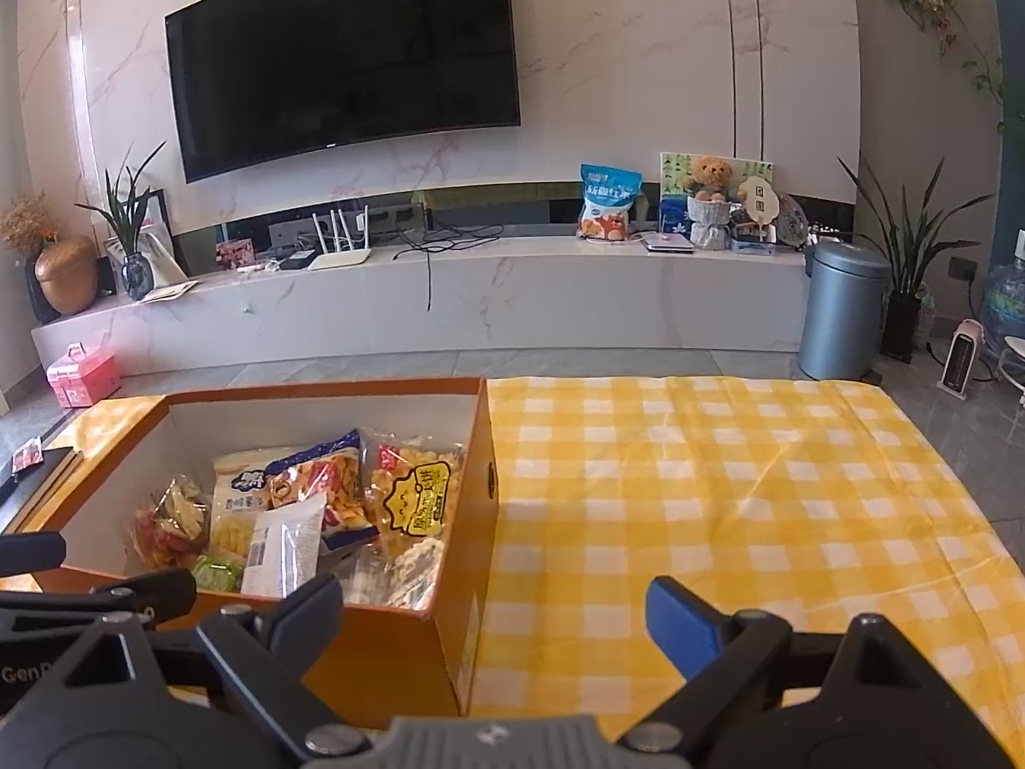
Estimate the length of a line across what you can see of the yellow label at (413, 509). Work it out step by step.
Real size ≈ 5.1 cm
Opposite edges: (409, 535), (421, 465)
Apparent size = √((421 − 409)² + (535 − 465)²) = 71 px
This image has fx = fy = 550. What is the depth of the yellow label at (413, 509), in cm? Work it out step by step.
Distance = focal length × real size ÷ apparent size = 550 × 5.1 ÷ 71 = 39.5 cm
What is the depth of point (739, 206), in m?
1.499
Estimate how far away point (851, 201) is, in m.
1.488
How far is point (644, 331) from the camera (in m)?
1.620
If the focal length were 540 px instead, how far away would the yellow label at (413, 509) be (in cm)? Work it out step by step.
Distance = focal length × real size ÷ apparent size = 540 × 5.1 ÷ 71 = 38.8 cm
